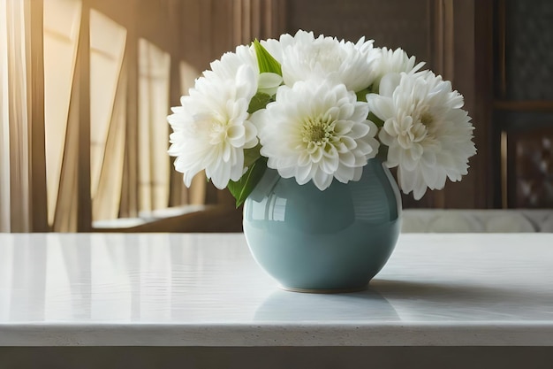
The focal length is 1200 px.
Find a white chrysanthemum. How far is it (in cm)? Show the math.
Location: (215, 120)
Edge pixels: (189, 184), (238, 48)
Apparent span = √((238 - 189)² + (184 - 48)²) = 145 px
True span ≈ 13.2 cm
Distance from the camera = focal length × true span / apparent span = 1200 × 13.2 / 145 = 109.2 cm
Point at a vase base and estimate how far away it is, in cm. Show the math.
Location: (324, 290)
Edge pixels: (281, 288), (367, 287)
Apparent span = √((367 - 281)² + (288 - 287)²) = 86 px
True span ≈ 8.2 cm
Distance from the camera = focal length × true span / apparent span = 1200 × 8.2 / 86 = 114.4 cm
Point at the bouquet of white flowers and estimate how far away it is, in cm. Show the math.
Location: (319, 116)
Edge pixels: (170, 116), (470, 119)
Apparent span = √((470 - 170)² + (119 - 116)²) = 300 px
True span ≈ 27.3 cm
Distance from the camera = focal length × true span / apparent span = 1200 × 27.3 / 300 = 109.2 cm
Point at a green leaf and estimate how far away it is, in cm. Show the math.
Location: (247, 181)
Edge pixels: (236, 206), (265, 158)
Apparent span = √((265 - 236)² + (206 - 158)²) = 56 px
True span ≈ 5.3 cm
Distance from the camera = focal length × true span / apparent span = 1200 × 5.3 / 56 = 113.6 cm
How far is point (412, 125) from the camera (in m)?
1.087
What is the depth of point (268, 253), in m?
1.138
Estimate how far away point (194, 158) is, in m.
1.101
